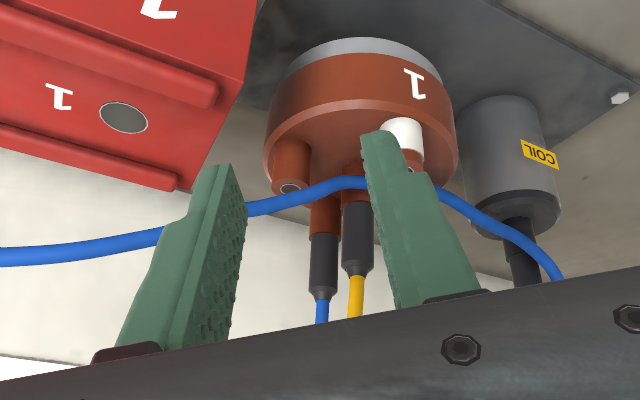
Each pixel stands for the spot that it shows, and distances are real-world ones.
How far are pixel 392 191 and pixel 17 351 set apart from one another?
343mm

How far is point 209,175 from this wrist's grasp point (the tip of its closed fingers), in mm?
29

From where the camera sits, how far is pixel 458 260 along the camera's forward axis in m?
0.09

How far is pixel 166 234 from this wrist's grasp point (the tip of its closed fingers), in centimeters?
4.9

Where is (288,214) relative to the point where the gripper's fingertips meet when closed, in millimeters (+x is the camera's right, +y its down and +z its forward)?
(-26, 23, 336)

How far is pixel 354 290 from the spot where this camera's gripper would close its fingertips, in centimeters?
8.8

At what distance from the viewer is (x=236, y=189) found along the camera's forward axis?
0.15 m

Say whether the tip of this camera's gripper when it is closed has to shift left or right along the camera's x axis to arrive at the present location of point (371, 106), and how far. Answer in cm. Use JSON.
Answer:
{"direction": "right", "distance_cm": 2.9}

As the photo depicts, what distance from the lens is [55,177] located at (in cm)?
40.9

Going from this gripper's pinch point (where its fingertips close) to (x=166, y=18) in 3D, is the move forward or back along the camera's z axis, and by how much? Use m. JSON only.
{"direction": "forward", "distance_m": 0.033}

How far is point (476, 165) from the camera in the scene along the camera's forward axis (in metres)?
0.31

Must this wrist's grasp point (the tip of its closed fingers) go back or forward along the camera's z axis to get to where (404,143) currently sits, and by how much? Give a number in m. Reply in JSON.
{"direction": "forward", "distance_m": 0.061}

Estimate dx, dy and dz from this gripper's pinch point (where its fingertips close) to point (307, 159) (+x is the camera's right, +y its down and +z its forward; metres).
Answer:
(0.000, -0.012, 0.084)

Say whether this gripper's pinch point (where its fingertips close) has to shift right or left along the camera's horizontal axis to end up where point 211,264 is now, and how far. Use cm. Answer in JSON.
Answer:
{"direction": "left", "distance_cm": 1.9}

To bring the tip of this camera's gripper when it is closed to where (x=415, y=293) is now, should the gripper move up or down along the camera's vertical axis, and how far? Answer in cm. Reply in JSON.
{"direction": "down", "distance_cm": 2.5}

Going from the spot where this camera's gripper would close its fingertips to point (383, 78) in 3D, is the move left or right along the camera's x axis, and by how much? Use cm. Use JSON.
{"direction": "right", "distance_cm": 3.6}

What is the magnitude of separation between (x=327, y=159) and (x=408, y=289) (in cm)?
17.0

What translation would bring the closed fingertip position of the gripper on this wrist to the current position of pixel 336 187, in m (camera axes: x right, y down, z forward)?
(0.014, 0.002, 0.077)

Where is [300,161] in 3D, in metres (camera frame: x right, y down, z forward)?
(-0.010, -0.019, 0.232)

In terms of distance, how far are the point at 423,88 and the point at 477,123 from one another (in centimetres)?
10.5
